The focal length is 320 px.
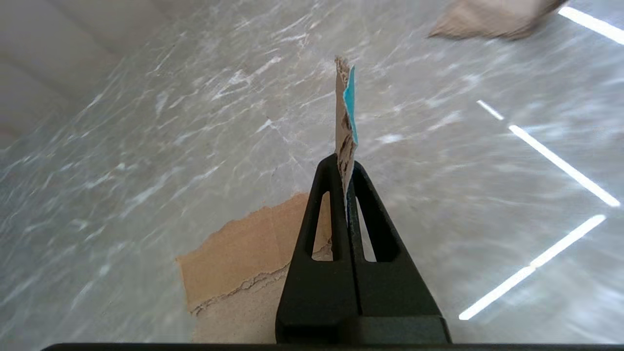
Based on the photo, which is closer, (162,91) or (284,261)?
(284,261)

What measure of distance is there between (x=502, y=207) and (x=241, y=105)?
23.5 centimetres

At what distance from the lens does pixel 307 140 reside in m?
0.264

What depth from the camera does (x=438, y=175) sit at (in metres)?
0.217

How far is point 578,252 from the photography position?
17.4cm

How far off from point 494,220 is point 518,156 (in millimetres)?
48

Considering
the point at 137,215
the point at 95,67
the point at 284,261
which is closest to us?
the point at 284,261

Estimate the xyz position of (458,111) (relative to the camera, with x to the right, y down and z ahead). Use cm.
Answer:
(10.7, -5.0, 23.2)

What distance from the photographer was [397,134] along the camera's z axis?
0.788 ft

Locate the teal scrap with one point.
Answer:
[350,108]

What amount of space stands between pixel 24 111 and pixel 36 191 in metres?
0.091

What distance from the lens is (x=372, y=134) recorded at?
0.247m

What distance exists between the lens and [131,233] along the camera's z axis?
280 millimetres

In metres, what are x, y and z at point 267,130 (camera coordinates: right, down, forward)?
(-0.040, -0.044, 0.282)

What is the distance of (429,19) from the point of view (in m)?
0.278

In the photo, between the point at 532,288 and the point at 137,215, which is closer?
the point at 532,288

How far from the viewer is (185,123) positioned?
1.054ft

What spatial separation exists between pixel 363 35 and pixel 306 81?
0.069 metres
